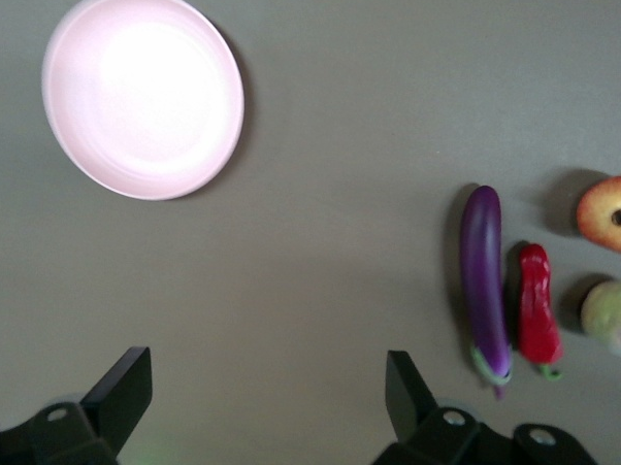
**sideways and vertical correction to aim the gripper at the eggplant at 482,214?
[A] 19.6 centimetres to the right, 4.9 centimetres down [B] 19.6 centimetres to the left, 4.9 centimetres down [C] 19.6 centimetres to the left, 4.9 centimetres up [D] 19.6 centimetres to the right, 4.9 centimetres up**
[D] 19.6 centimetres to the right, 4.9 centimetres up

**L/R offset to the chili pepper at 540,341 from the tips?
[A] 27.9 centimetres to the left [B] 27.9 centimetres to the right**
[B] 27.9 centimetres to the right

**How far from the camera would you say the pink plate at 142,86 is?
[A] 40.4 centimetres [B] 24.5 centimetres**
[A] 40.4 centimetres

**Seen from my wrist camera, is the pink plate at 142,86 above or below my line, and how far?
[A] 17.8 centimetres down [B] 17.8 centimetres up**
[B] 17.8 centimetres up

**Horizontal alignment with the pink plate at 142,86 requires moving which way, left or right?
[A] left [B] right**
[A] left

**12 centimetres forward along the gripper axis — would that still leave it short of the chili pepper at 540,341?
[A] Yes [B] No**
[A] Yes

**What depth would a depth sensor at the camera report for the eggplant at 482,214?
[A] 39.3 centimetres [B] 74.8 centimetres [C] 142.2 centimetres**
[A] 39.3 centimetres

